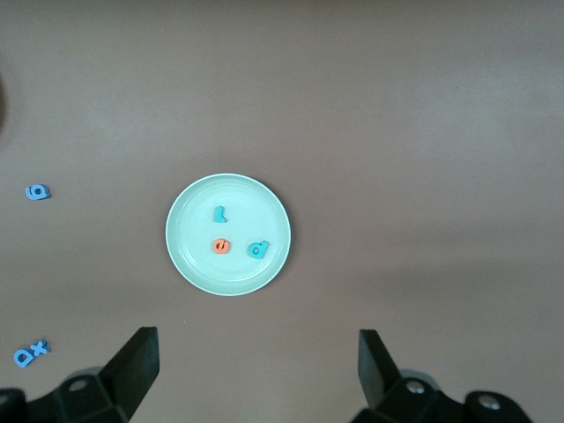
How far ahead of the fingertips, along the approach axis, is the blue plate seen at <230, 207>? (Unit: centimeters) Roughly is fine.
40 centimeters.
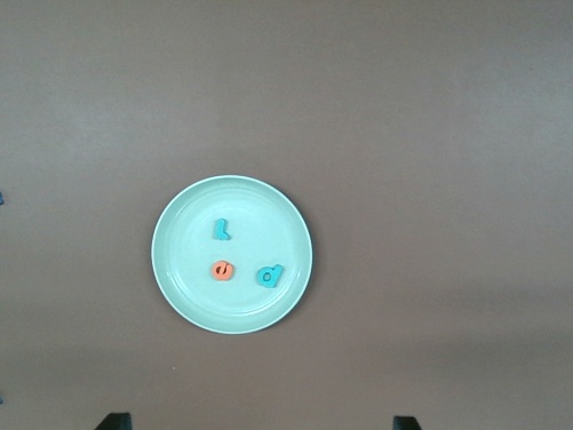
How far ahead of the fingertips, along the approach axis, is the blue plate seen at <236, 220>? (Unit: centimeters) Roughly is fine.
41 centimeters.
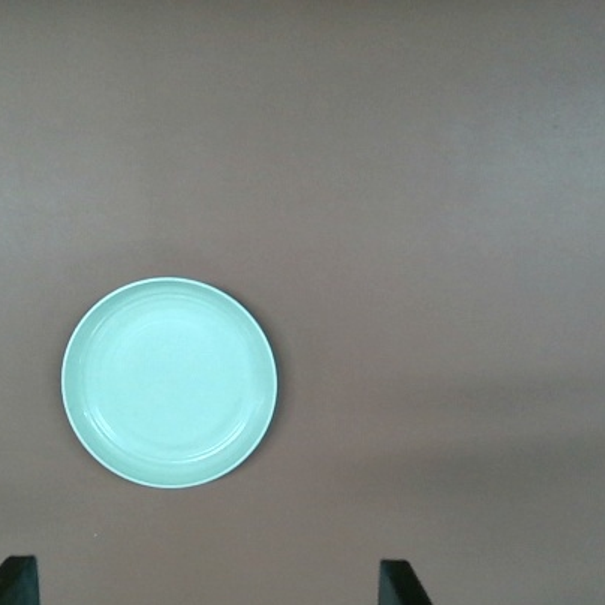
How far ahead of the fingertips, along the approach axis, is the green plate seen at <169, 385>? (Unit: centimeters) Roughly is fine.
40 centimeters.
